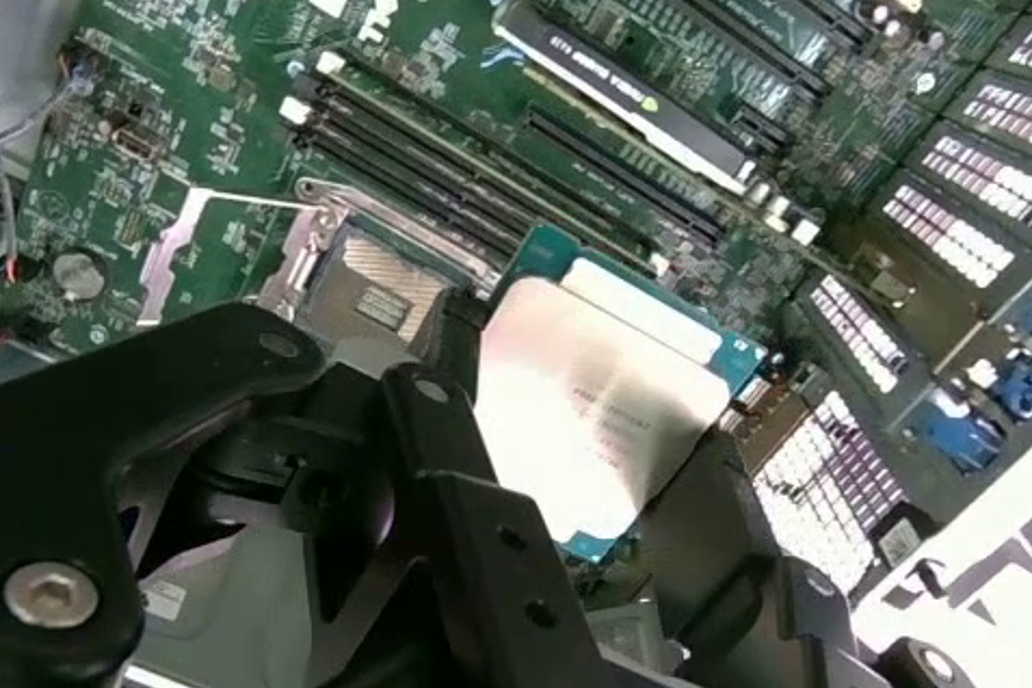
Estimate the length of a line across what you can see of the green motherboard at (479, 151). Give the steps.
Actual size ≈ 33.3 cm
Edges: (40, 151), (907, 151)
Apparent size = 907 − 40 = 867 px
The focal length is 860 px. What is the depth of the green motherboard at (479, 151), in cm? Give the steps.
Depth = focal length × actual size / apparent size = 860 × 33.3 / 867 = 33.0 cm
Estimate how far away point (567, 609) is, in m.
0.084
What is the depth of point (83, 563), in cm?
6.8
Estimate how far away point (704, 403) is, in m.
0.155
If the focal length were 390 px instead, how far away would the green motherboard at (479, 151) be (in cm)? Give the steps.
Depth = focal length × actual size / apparent size = 390 × 33.3 / 867 = 15.0 cm
